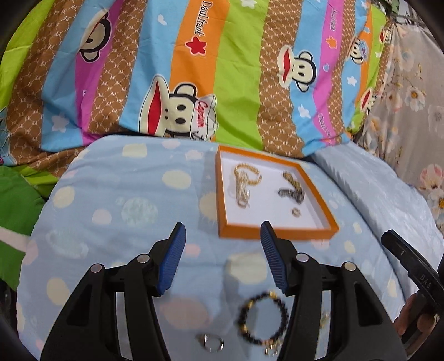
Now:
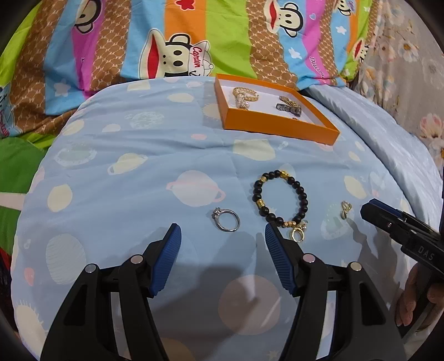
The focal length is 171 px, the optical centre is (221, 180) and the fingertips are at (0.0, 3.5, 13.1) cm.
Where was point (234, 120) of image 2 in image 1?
[230, 232]
